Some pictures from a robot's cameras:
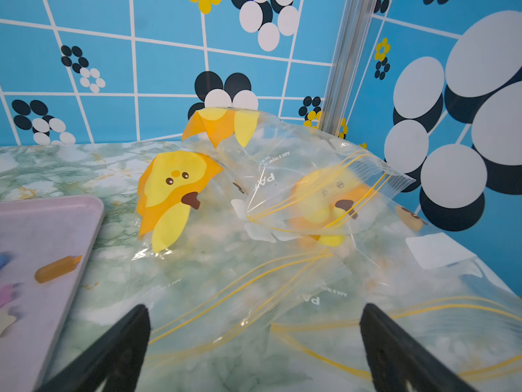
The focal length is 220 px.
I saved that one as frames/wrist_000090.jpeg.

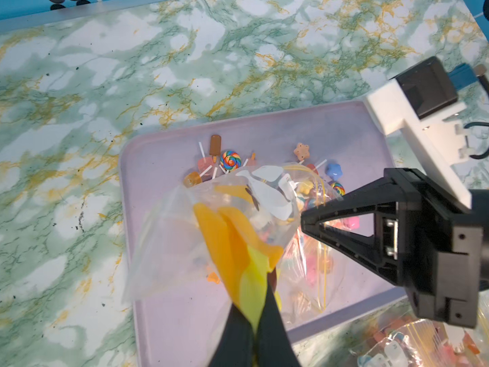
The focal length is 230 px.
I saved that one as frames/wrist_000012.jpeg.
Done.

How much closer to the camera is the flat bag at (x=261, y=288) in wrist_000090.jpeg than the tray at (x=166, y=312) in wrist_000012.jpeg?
5.9 centimetres
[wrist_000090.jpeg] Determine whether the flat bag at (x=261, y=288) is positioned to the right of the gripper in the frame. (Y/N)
Y
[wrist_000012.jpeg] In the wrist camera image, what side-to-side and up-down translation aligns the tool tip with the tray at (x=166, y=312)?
9.6 centimetres left, 18.7 centimetres down
